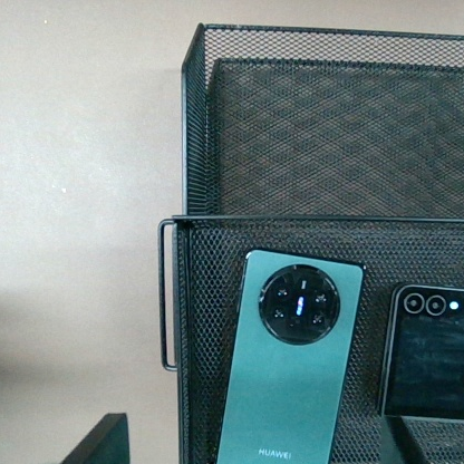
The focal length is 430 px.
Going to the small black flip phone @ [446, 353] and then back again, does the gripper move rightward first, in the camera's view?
Yes.
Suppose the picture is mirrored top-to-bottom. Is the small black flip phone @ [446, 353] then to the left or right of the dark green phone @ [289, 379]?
Right.
